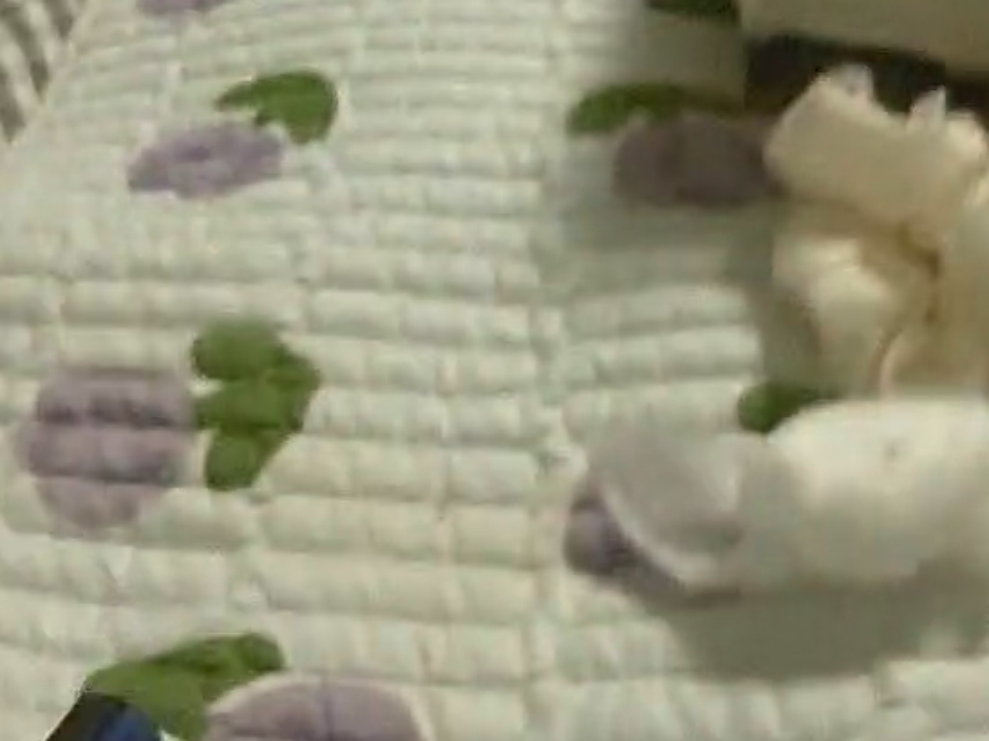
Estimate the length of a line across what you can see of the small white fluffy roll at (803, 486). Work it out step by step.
Actual size: about 3.1 cm
Opposite edges: (798, 415), (811, 588)
Size in the image = sqrt((811 - 798)^2 + (588 - 415)^2) = 173 px
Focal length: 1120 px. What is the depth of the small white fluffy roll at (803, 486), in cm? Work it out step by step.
Distance = focal length * actual size / size in the image = 1120 * 3.1 / 173 = 20.1 cm
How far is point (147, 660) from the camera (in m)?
0.20
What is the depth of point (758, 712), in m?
0.19
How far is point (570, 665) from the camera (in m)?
0.20
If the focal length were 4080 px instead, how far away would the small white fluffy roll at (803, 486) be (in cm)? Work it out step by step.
Distance = focal length * actual size / size in the image = 4080 * 3.1 / 173 = 73.1 cm
